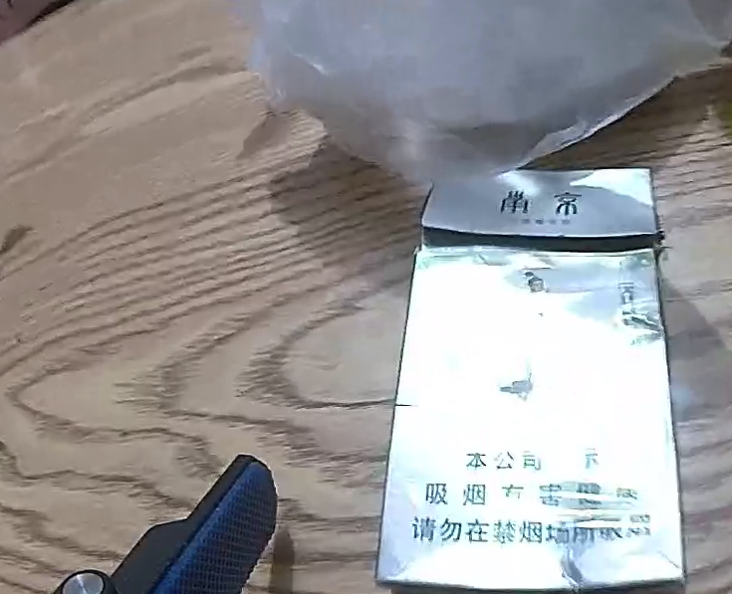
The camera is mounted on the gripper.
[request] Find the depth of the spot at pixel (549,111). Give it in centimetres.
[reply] About 14.3 centimetres.
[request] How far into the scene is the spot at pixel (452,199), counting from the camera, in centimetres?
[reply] About 14.8 centimetres.
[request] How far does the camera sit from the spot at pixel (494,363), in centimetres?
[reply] About 12.1 centimetres.
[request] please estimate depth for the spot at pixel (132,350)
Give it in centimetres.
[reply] About 17.1 centimetres.
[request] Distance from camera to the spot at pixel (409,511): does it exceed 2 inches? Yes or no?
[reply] Yes.
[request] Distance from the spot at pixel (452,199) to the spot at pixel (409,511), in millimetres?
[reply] About 76 millimetres.
